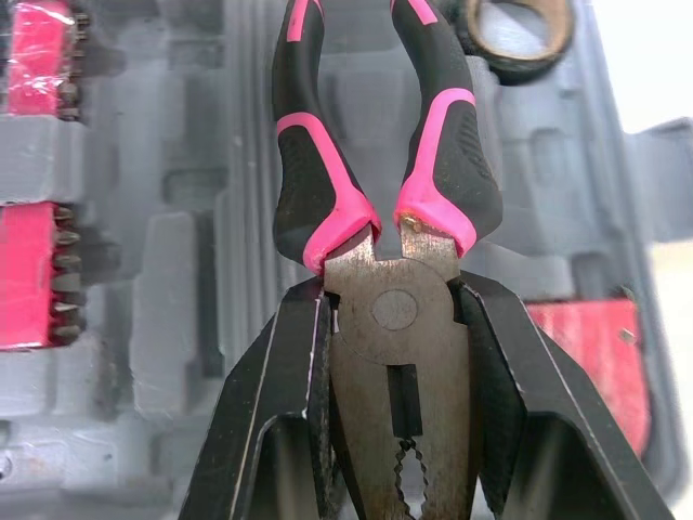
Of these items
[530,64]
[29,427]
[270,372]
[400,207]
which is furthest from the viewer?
[530,64]

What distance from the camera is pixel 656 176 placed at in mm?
145

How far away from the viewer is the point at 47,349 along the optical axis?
12.9cm

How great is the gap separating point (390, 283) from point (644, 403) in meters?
0.106

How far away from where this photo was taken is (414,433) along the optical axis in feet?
0.229

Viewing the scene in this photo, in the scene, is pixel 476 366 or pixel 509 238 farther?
pixel 509 238

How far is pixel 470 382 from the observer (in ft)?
0.234

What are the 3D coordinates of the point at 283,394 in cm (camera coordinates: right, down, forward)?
(-0.9, 1.9, 6.0)

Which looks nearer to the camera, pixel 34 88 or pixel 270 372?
pixel 270 372

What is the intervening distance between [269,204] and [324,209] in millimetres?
58

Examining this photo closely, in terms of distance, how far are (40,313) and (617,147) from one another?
19.8cm

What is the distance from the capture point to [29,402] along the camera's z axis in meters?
0.125

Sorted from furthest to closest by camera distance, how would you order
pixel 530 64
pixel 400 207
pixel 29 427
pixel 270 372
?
pixel 530 64 > pixel 29 427 > pixel 400 207 > pixel 270 372

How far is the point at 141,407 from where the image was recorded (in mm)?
127

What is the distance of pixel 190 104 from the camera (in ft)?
0.483

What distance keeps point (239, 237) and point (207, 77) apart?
0.196ft

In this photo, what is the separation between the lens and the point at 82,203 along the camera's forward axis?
0.454 feet

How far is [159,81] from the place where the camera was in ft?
0.486

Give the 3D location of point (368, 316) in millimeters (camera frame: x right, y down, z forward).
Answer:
(4, 11, 78)

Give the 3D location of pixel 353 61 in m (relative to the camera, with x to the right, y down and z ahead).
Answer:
(0.002, -0.070, 0.152)

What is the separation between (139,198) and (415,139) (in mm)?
95

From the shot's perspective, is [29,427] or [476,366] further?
[29,427]

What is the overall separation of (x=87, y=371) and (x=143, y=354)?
0.017 meters
